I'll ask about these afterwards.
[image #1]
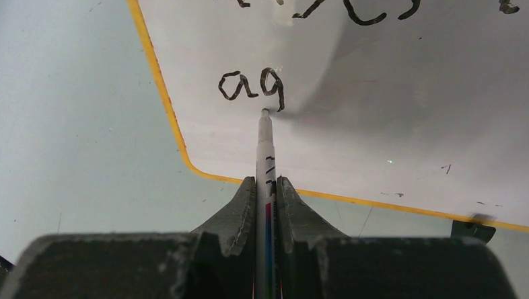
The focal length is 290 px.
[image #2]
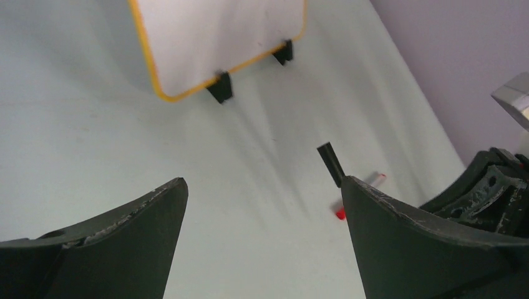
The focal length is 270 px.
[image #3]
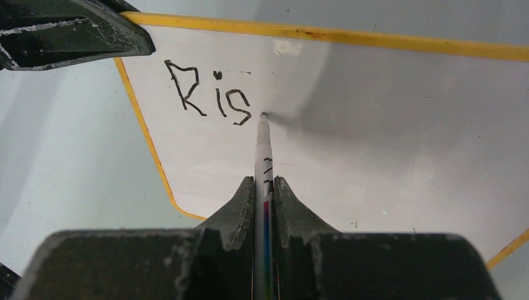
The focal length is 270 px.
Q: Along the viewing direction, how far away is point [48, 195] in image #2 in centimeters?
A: 20.1
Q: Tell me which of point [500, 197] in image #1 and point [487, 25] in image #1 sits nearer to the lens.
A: point [487, 25] in image #1
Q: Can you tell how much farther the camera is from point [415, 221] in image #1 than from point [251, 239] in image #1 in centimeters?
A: 14.4
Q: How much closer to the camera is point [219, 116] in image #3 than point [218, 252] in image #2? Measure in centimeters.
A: 5.9
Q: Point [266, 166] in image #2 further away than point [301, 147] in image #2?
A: no
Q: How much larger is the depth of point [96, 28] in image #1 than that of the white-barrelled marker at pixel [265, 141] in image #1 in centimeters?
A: 13.1
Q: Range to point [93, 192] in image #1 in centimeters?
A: 28.6
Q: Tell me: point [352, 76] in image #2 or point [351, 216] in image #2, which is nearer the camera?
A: point [351, 216] in image #2
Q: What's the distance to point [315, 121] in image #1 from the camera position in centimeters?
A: 17.6
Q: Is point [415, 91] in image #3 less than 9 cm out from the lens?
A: no
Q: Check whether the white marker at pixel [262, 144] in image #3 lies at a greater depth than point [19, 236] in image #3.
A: no
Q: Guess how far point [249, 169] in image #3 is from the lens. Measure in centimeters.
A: 22.4
